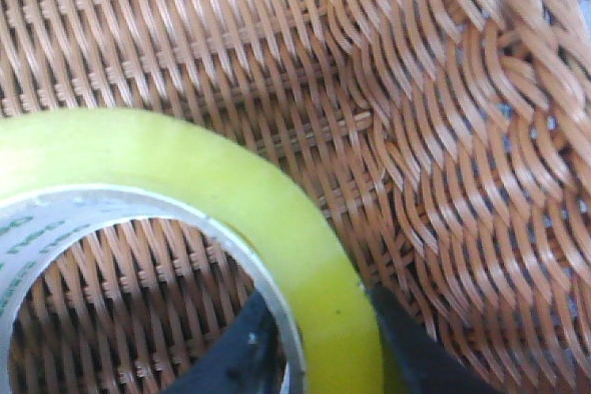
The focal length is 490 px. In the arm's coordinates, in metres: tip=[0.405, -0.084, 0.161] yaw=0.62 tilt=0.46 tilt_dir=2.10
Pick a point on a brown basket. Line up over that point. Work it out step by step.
Brown basket: pixel (447, 120)
Going straight down, the gripper lands at: (318, 348)
Error right in the image ≈ 0.034 m
Error up in the image ≈ 0.059 m
Image right, in the arm's axes = (cos(yaw), sin(yaw)) = (cos(0.62), sin(0.62)) = (0.814, 0.581)
Image up, in the arm's axes = (-sin(yaw), cos(yaw)) = (-0.581, 0.814)
Move = error right * image right + error up * image up = 0.034 * (0.814, 0.581) + 0.059 * (-0.581, 0.814) = (-0.007, 0.068) m
Goal = tip + move = (0.405, -0.084) + (-0.007, 0.068) = (0.398, -0.016) m
Length of the move = sqrt((-0.007)^2 + 0.068^2) = 0.068 m
Lined up before moving (within 0.02 m)? 0.068 >= 0.02, so no
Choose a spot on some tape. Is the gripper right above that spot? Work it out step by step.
Tape: pixel (82, 170)
Going straight down, the gripper lands at: (318, 348)
Error right in the image ≈ -0.047 m
Error up in the image ≈ 0.036 m
Image right, in the arm's axes = (cos(yaw), sin(yaw)) = (cos(0.62), sin(0.62)) = (0.814, 0.581)
Image up, in the arm's axes = (-sin(yaw), cos(yaw)) = (-0.581, 0.814)
Move = error right * image right + error up * image up = -0.047 * (0.814, 0.581) + 0.036 * (-0.581, 0.814) = (-0.059, 0.002) m
Goal = tip + move = (0.405, -0.084) + (-0.059, 0.002) = (0.346, -0.082) m
Length of the move = sqrt((-0.059)^2 + 0.002^2) = 0.059 m
Lined up (within 0.02 m)? 0.059 >= 0.02, so no
